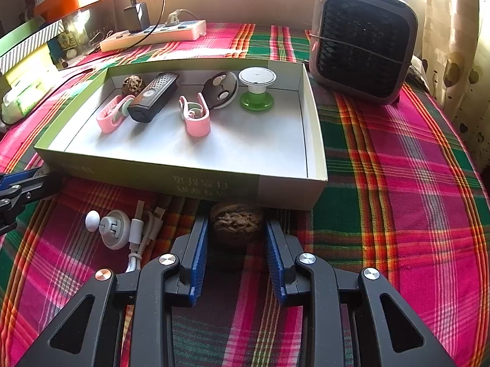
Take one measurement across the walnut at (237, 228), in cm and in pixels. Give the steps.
True size ≈ 2.4 cm
Edges: (237, 203), (237, 246)
Apparent size = 246 − 203 = 43 px
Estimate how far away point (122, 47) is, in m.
0.390
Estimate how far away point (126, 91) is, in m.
0.208
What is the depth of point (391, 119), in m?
0.197
